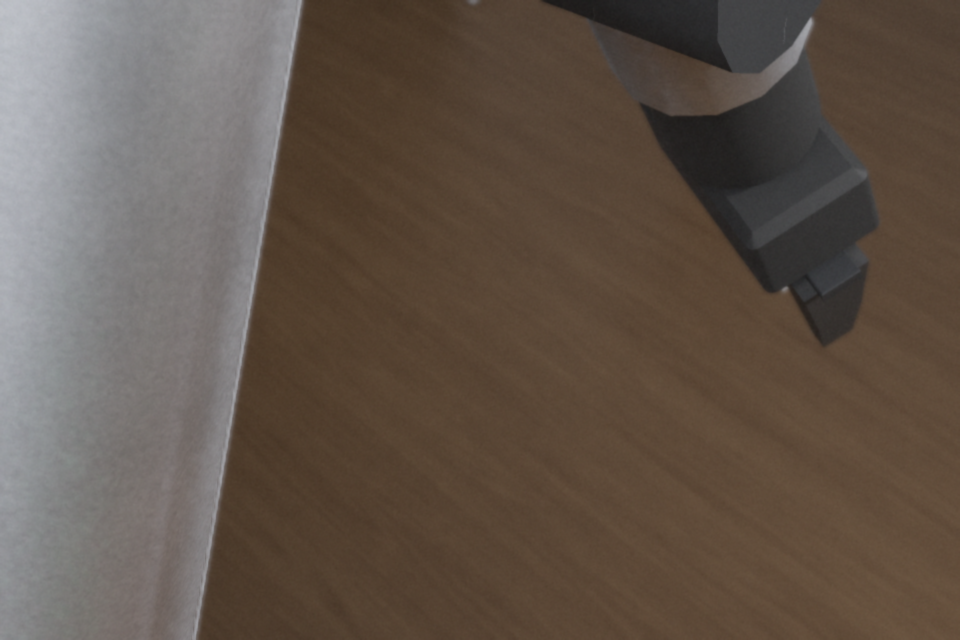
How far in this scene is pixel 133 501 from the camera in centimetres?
23.3

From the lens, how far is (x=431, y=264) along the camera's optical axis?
214.1 cm

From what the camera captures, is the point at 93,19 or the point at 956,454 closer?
the point at 93,19

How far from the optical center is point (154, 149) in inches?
8.08

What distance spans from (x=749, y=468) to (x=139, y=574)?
1658 mm

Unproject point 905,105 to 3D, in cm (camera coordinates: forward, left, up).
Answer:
(251.2, -71.5, 36.0)

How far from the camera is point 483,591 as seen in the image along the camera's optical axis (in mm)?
1685

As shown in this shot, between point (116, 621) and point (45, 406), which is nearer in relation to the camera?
point (45, 406)

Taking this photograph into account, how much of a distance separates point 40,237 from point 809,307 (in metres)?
0.358

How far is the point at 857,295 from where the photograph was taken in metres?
0.539

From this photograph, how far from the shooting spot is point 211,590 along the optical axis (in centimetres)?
167.5

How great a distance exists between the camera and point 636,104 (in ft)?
8.168

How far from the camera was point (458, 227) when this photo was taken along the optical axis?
2.212 meters

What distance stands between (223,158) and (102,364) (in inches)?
1.37

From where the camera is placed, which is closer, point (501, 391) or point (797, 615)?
point (797, 615)

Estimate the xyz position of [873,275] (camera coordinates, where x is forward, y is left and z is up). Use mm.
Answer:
(2152, -566, 64)

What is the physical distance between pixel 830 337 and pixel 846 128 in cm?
195.2

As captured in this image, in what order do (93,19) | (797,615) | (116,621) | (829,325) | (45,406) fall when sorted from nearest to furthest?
(93,19) → (45,406) → (116,621) → (829,325) → (797,615)

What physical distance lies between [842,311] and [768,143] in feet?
0.369

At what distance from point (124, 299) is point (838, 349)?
6.198 feet

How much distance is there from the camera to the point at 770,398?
1945 millimetres

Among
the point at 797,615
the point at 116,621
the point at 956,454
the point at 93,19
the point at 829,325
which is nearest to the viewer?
the point at 93,19

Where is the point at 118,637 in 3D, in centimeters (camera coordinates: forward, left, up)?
(24.4, 5.9, -5.2)
